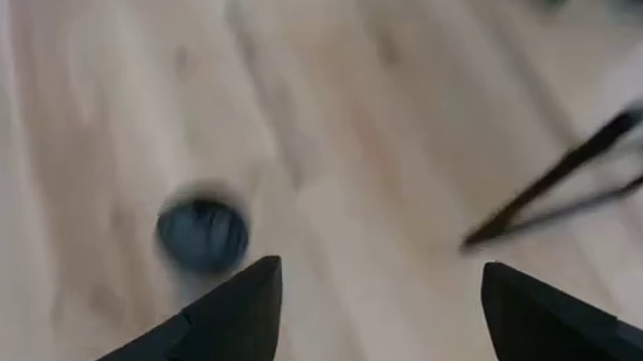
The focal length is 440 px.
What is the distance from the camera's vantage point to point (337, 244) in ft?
1.10

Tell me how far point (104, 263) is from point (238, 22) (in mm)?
242

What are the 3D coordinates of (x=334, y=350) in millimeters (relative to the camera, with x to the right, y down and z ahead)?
(9, 117, 298)

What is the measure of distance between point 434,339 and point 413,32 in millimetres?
300

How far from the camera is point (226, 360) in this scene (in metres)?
0.07

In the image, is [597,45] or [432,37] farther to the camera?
[432,37]

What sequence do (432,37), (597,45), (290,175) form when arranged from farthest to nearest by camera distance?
(432,37)
(290,175)
(597,45)

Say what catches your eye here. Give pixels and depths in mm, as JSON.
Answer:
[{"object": "dark-lidded jar", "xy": [201, 233], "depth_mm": 212}]

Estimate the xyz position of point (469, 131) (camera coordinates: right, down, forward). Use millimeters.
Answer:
(137, -45, 405)

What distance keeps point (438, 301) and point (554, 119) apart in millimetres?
235

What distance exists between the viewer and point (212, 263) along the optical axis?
20.9cm

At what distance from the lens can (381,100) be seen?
405 millimetres

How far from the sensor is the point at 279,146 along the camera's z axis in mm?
365

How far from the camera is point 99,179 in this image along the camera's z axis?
1.074 ft

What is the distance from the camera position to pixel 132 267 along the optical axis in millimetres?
303

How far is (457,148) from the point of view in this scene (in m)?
0.39

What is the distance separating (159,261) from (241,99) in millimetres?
150
